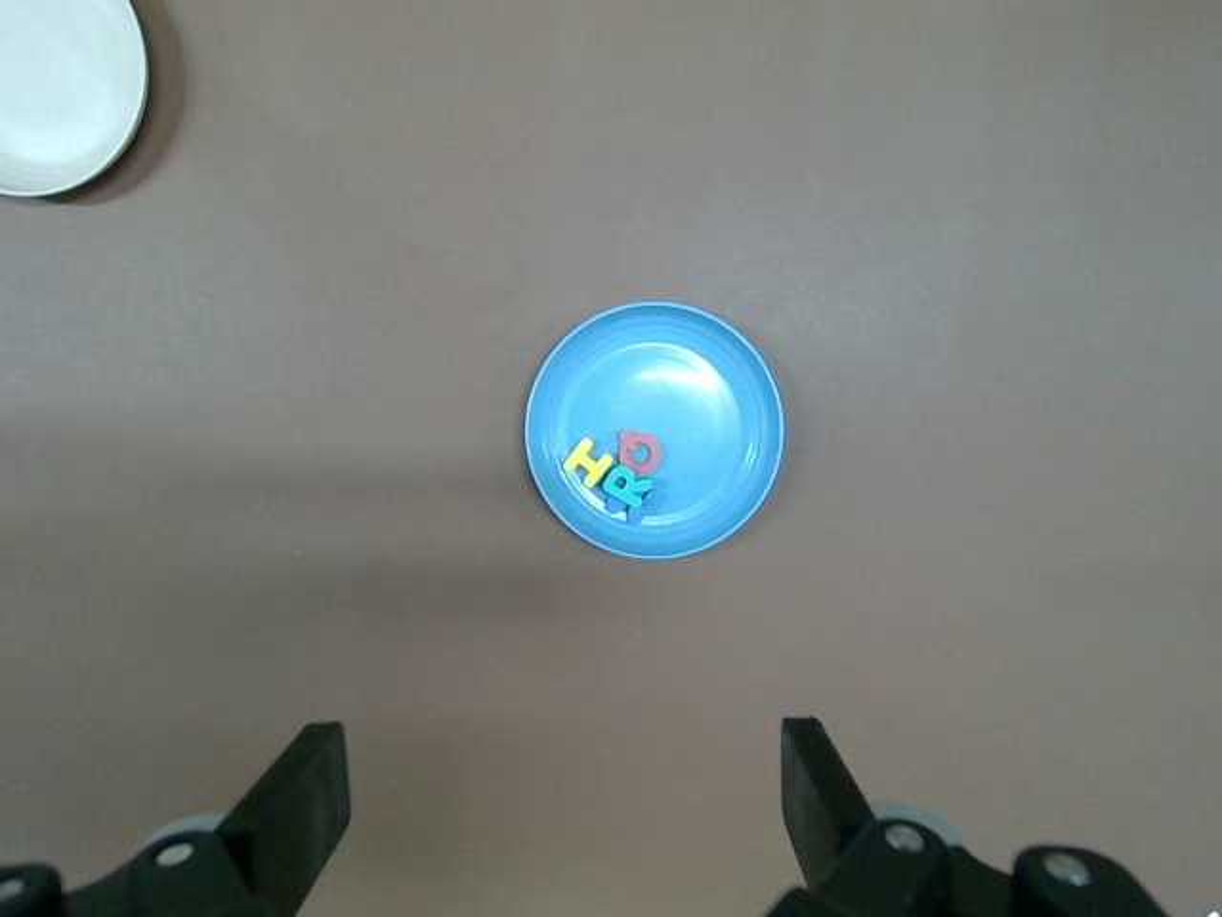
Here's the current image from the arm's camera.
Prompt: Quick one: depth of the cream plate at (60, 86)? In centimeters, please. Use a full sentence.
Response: The cream plate at (60, 86) lies at roughly 57.1 cm from the camera.

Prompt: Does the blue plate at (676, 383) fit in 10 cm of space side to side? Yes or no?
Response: No.

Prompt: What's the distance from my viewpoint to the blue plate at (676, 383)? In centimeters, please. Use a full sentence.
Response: In this image, the depth of the blue plate at (676, 383) is roughly 57.9 cm.

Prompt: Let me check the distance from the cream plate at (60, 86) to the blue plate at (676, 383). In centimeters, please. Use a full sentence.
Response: distance from the cream plate at (60, 86) to the blue plate at (676, 383) is roughly 53.3 cm

